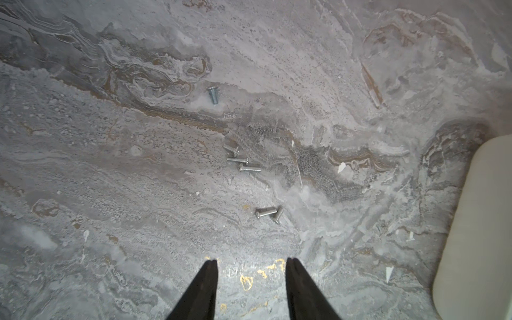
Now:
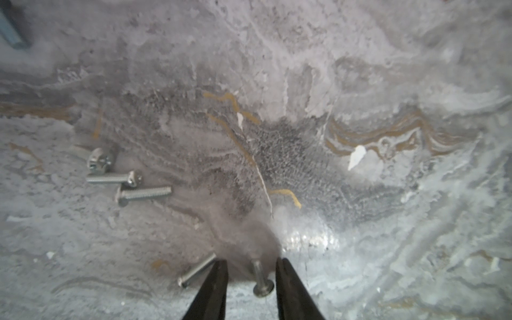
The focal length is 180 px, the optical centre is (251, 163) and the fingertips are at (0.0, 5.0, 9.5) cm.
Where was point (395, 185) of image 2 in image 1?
[359, 184]
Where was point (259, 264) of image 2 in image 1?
[293, 215]
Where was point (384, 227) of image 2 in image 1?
[354, 205]
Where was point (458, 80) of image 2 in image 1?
[385, 140]
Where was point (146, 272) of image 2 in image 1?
[239, 210]
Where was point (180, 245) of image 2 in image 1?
[257, 198]
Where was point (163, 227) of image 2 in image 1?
[252, 187]
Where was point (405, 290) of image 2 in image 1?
[365, 243]
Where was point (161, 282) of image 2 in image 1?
[244, 217]
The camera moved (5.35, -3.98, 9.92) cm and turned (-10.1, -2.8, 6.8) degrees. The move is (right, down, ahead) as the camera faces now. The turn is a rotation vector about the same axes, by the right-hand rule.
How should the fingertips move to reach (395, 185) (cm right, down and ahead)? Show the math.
Same point in image 1: (359, 184)
Lens distortion: small
Without the rotation = (359, 184) rotated by (10.1, 2.8, -6.8) degrees = (371, 138)
Disparity in y = 138 - 185 = -47 px
Pixels from centre = 138 - 163 = -25 px
Depth = (focal length * move down - pixels from centre * move ahead) / disparity = (180 * (-3.98) - (-25) * 9.92) / (-47) = (-716.4 - (-248)) / (-47) = -468.4 / (-47) = 10.0 cm
Right of the camera = (x - centre x) * depth / focal length = (395 - 251) * 10.0 / 180 = 8.0 cm
Down from the camera = (y - centre y) * depth / focal length = (185 - 163) * 10.0 / 180 = 1.2 cm
From the fingertips = (right, down, depth) - fingertips = (8.0, 1.2, 10.0) - (0.0, 5.0, 9.5) = (8.0, -3.8, 0.5) cm
Between the fingers? no
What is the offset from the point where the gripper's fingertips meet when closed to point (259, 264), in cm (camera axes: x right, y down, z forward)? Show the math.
Same point in image 1: (293, 215)
Lens distortion: small
Without the rotation = (293, 215) rotated by (10.1, 2.8, -6.8) degrees = (305, 177)
Disparity in y = 177 - 264 = -87 px
Pixels from centre = 177 - 163 = 14 px
Depth = (focal length * move down - pixels from centre * move ahead) / disparity = (180 * (-3.98) - 14 * 9.92) / (-87) = (-716.4 - 138.88) / (-87) = -855.28 / (-87) = 9.8 cm
Right of the camera ~ 0.5 cm
Down from the camera ~ 5.2 cm
From the fingertips = (right, down, depth) - fingertips = (0.5, 5.2, 9.8) - (0.0, 5.0, 9.5) = (0.5, 0.2, 0.3) cm
Between the fingers? yes
